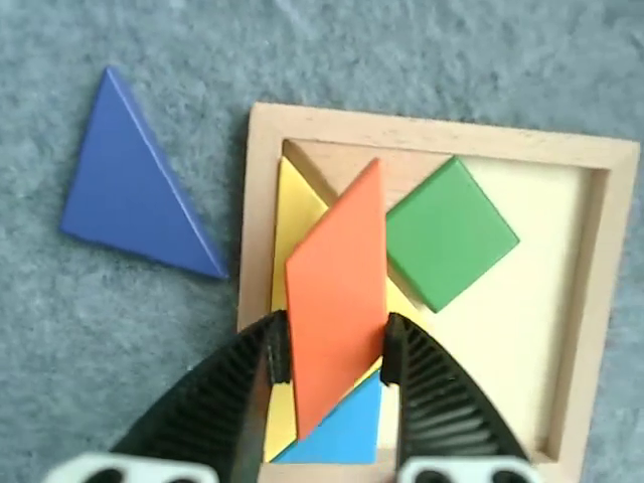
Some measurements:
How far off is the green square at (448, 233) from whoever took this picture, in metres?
0.137 m
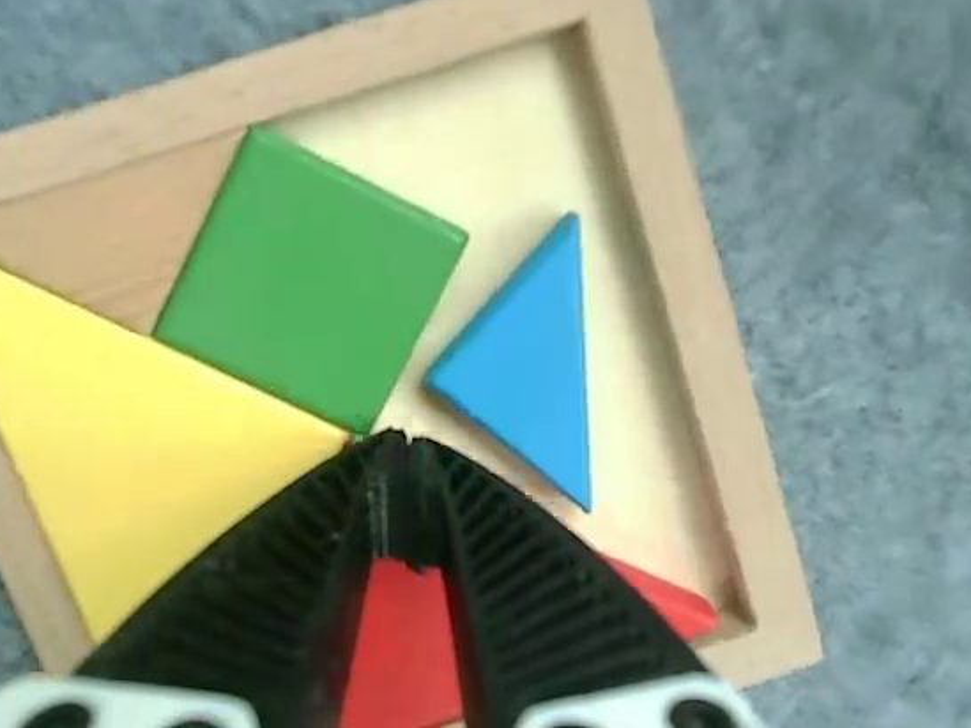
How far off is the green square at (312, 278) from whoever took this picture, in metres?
0.117 m
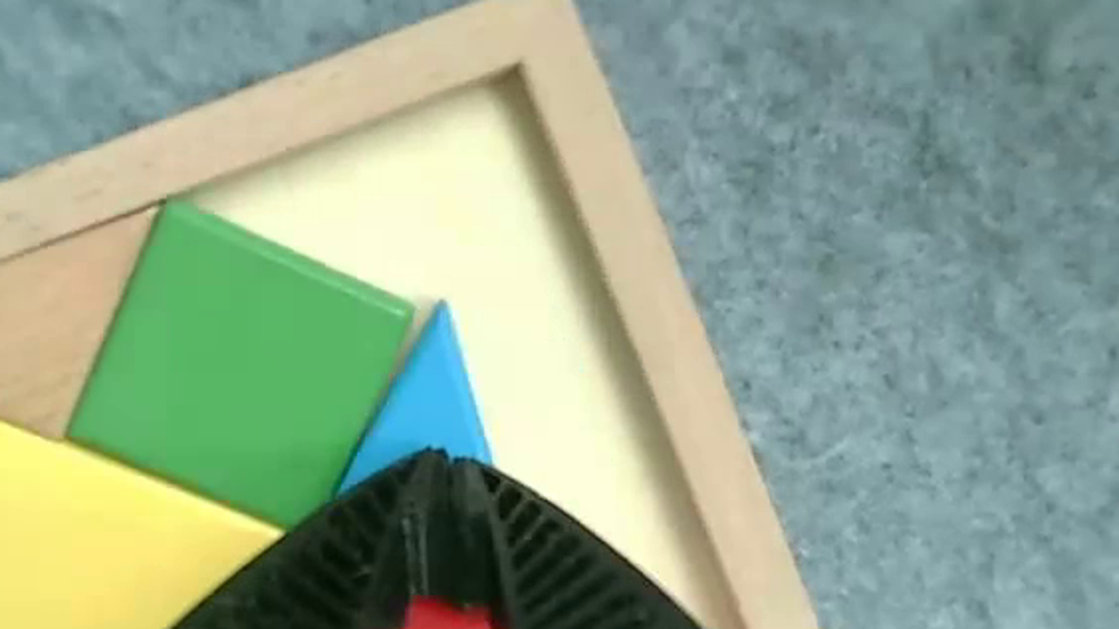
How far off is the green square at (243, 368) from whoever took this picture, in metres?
0.118 m
